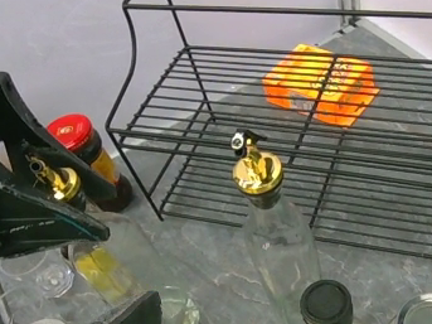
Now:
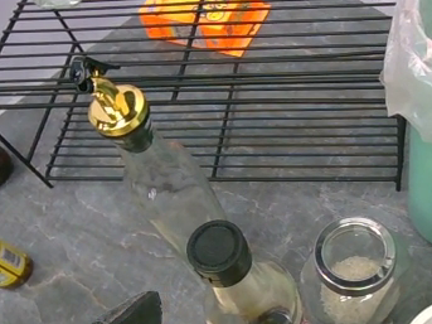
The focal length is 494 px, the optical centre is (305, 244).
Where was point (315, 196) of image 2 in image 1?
[399, 267]
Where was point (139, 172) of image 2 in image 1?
[260, 225]
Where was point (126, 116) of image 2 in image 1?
[263, 179]
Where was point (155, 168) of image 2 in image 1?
[275, 224]
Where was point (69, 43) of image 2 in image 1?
[200, 101]
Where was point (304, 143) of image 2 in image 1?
[395, 216]
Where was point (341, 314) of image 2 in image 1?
out of view
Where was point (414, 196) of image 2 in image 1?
out of view
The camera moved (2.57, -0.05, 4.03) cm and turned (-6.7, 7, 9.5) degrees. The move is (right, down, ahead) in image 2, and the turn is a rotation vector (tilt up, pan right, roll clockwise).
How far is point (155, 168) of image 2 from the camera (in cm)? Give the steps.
In image 1: (275, 224)
Lens distortion: small
Corrected for the turn = (275, 224) rotated by (6.7, -7, -9.5) degrees = (205, 176)
Shift in x = 205 − 155 = 50 px
Pixels from centre = 205 − 305 = -100 px
Depth = (focal length × move right − pixels from centre × move ahead) ÷ shift = (494 × 2.57 − (-100) × 4.03) ÷ 50 = (1269.58 − (-403)) ÷ 50 = 1672.58 ÷ 50 = 33.5 cm
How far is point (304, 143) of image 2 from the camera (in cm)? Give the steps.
In image 1: (395, 216)
Lens distortion: small
Corrected for the turn = (395, 216) rotated by (6.7, -7, -9.5) degrees = (324, 149)
Shift in x = 324 − 304 = 20 px
Pixels from centre = 324 − 305 = 19 px
Depth = (focal length × move right − pixels from centre × move ahead) ÷ shift = (494 × 2.57 − 19 × 4.03) ÷ 20 = (1269.58 − 76.57) ÷ 20 = 1193.01 ÷ 20 = 59.7 cm
